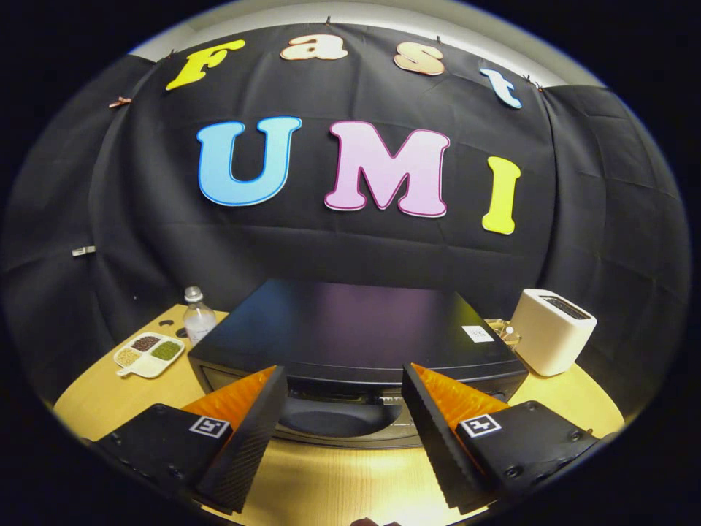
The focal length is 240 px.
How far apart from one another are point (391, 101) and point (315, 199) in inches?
17.89

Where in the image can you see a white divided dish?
(150, 353)

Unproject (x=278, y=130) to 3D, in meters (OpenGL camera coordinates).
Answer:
(-0.207, 0.451, -0.580)

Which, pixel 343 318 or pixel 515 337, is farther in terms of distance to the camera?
pixel 515 337

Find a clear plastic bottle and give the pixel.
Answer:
(198,318)

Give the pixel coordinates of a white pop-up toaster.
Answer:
(553, 340)

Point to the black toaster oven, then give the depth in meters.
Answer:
(353, 329), 0.241 meters

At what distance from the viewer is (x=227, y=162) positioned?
582 mm

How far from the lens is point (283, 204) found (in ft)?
2.107

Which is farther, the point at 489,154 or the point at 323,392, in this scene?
the point at 489,154

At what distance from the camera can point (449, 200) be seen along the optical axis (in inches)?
26.77

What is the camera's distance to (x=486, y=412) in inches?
2.78

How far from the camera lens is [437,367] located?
0.589 ft

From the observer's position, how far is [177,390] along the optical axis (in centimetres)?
27.4

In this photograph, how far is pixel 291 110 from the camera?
567mm

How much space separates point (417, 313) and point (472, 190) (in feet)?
2.007

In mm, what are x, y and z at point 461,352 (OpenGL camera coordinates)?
(109, -99, -202)

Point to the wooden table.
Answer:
[322,483]

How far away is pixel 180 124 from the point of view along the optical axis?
1.667ft

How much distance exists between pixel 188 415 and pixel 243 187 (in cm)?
68.4

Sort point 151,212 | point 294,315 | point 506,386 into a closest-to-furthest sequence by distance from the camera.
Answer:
point 506,386 < point 294,315 < point 151,212

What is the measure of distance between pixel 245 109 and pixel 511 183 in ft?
3.091
